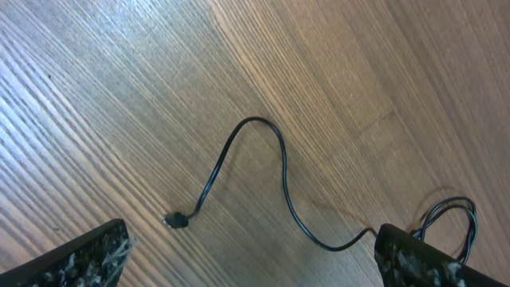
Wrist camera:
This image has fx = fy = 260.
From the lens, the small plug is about 22cm away.
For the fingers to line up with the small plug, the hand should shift 7cm left.
